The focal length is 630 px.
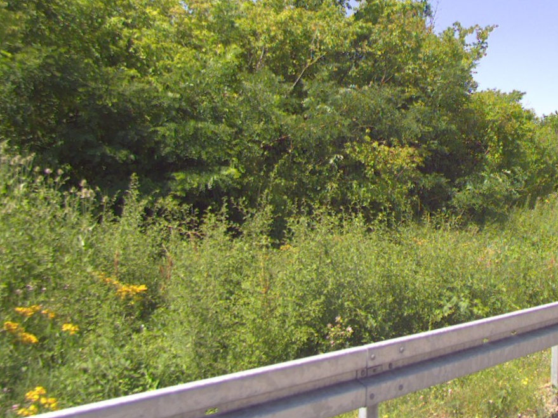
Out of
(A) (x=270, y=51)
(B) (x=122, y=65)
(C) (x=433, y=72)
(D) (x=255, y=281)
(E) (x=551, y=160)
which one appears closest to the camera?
(D) (x=255, y=281)

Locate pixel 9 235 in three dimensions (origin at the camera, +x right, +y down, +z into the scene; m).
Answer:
(-2.49, 0.23, 6.16)

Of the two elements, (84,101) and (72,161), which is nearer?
(84,101)

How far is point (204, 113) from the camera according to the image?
36.4 feet

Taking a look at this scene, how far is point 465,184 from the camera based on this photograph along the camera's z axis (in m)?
16.9

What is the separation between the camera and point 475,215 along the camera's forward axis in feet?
65.2

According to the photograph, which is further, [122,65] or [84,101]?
[122,65]

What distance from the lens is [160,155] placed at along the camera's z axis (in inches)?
433

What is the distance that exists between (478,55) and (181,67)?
35.9 ft

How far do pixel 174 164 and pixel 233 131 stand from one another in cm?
154

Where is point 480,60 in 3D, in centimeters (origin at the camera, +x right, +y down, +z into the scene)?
(522, -370, 1581)

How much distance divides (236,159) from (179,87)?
2120 millimetres

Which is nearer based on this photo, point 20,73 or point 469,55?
point 20,73

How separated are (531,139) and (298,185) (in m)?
13.9

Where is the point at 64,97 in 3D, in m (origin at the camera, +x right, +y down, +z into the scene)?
(-3.57, -1.82, 10.97)

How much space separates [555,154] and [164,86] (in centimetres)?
1904

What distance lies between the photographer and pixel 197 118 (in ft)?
35.7

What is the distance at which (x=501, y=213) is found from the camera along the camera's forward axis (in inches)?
825

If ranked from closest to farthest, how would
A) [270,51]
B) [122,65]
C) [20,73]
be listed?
[20,73]
[122,65]
[270,51]

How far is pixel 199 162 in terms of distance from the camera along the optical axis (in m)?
11.2

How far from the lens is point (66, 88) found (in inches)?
423

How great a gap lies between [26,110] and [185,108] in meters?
2.45

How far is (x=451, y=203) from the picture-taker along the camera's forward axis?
1788 centimetres
